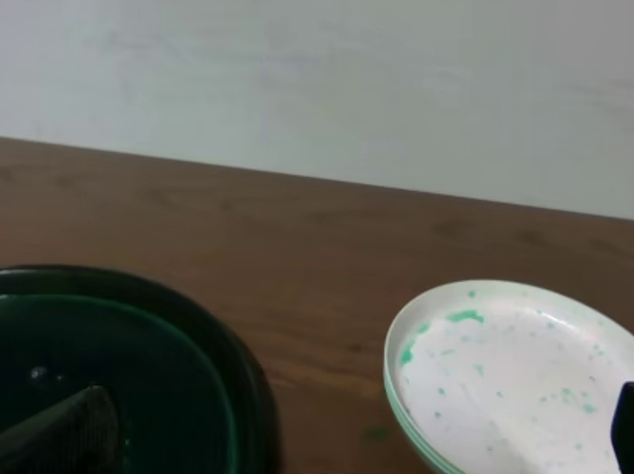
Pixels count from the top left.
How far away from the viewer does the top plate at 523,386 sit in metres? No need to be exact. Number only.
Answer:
0.33
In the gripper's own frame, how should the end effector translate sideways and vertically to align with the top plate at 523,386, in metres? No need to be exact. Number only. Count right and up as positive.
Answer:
+0.11, -0.15
